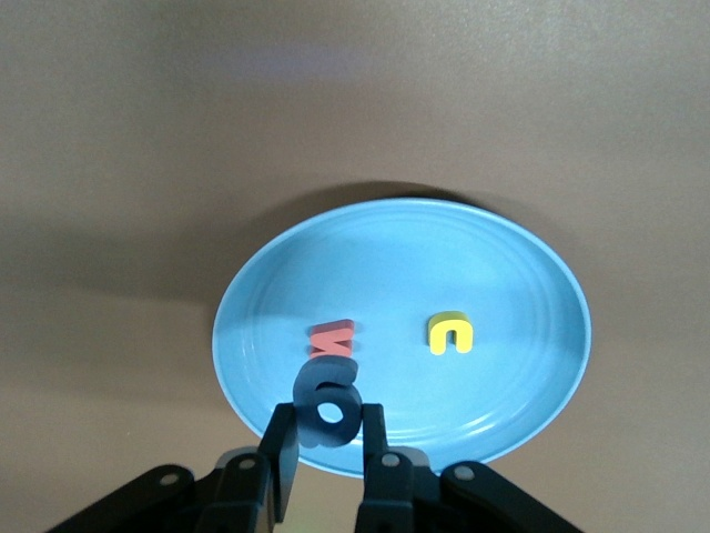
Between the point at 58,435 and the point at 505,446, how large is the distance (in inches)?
12.13

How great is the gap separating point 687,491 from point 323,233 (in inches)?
13.43

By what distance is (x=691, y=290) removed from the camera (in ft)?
0.745

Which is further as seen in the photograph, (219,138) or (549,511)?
(219,138)

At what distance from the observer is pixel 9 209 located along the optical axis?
0.212 m

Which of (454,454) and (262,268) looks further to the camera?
(454,454)

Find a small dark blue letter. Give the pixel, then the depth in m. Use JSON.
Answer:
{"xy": [330, 402], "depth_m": 0.146}

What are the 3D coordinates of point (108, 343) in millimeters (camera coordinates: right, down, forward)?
(-150, 45, 257)

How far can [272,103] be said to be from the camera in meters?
0.183

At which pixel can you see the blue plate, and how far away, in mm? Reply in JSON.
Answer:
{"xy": [523, 333], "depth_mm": 234}

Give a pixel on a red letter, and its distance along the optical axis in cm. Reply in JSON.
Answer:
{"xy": [334, 338], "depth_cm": 23.6}

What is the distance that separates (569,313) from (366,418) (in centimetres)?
12.8

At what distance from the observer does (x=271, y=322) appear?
0.765 ft

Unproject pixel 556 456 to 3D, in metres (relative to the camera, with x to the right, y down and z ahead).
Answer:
(0.141, 0.134, 0.302)

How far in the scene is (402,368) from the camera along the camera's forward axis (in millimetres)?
253

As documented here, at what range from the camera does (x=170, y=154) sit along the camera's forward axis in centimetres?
19.6

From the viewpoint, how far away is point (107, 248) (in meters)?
0.222

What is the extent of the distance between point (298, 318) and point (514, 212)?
0.123 metres

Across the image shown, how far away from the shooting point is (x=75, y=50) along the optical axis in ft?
0.571

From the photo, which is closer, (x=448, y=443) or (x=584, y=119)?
(x=584, y=119)

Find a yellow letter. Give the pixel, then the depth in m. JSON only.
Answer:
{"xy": [449, 320], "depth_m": 0.228}
